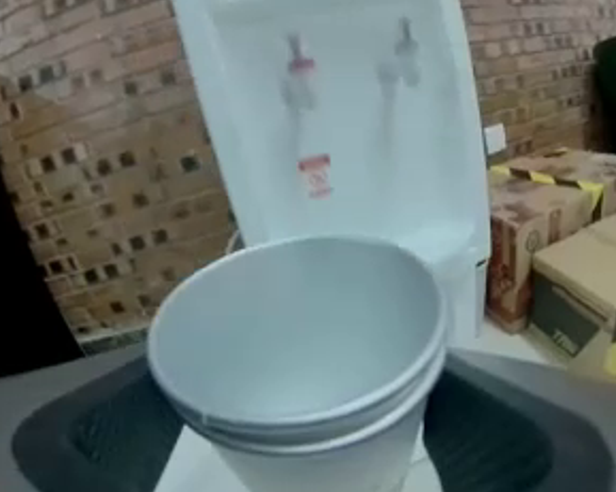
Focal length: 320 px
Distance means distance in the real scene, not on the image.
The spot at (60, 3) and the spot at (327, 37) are 87.7 centimeters apart.
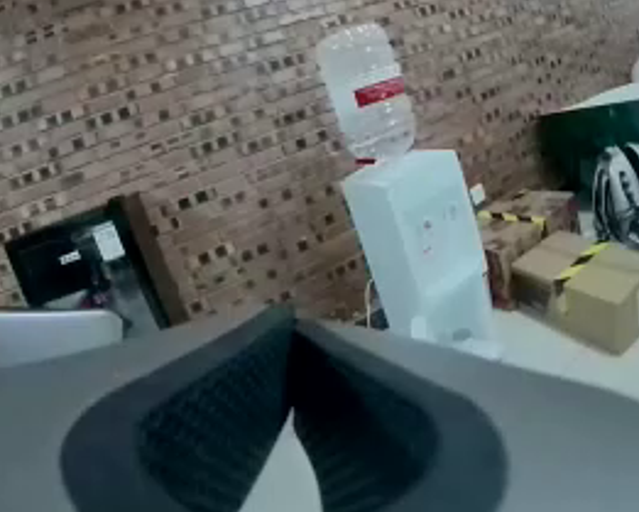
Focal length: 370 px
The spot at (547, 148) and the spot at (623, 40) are 151.0 centimeters apart.
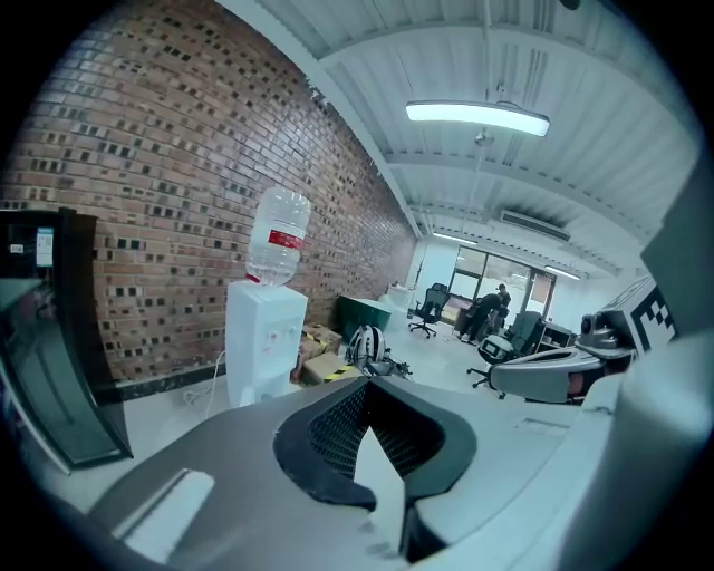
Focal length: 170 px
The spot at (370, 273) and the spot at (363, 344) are 152.2 centimeters apart.
